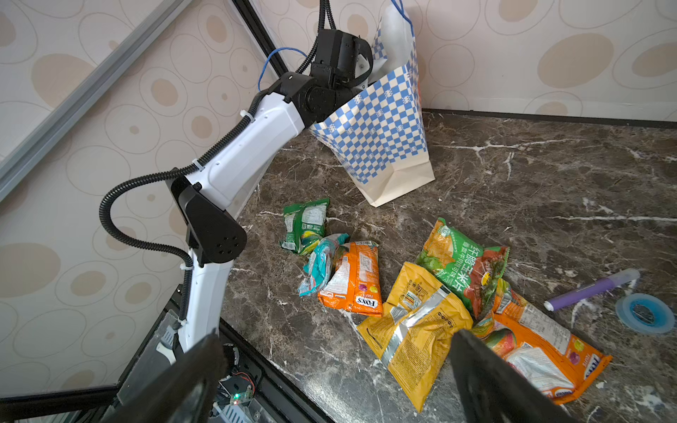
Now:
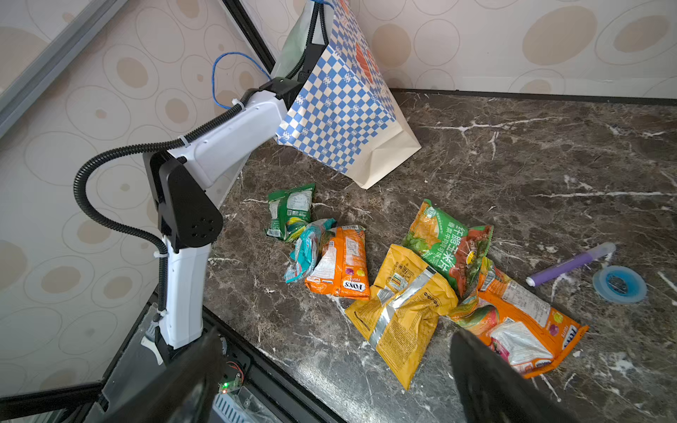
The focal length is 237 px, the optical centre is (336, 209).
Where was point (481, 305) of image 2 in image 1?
[497, 328]
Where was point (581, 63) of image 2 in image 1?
[598, 87]
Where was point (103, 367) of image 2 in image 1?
[119, 370]
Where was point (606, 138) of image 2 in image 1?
[626, 161]
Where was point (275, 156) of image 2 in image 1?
[291, 170]
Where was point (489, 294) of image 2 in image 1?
[506, 317]
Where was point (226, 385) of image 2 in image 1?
[238, 396]
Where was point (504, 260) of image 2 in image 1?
[520, 282]
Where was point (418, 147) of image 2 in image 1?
[433, 166]
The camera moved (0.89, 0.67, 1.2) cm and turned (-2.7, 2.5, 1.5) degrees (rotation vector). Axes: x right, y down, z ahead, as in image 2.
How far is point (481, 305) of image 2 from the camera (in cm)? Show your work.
Match in image 1: (497, 328)
Lens distortion: small, but non-square pixels can throw off triangulation
Estimated depth ≈ 37.7 cm
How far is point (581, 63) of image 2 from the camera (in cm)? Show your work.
Match in image 1: (598, 87)
Lens distortion: small, but non-square pixels can throw off triangulation
Estimated depth ≈ 47.1 cm
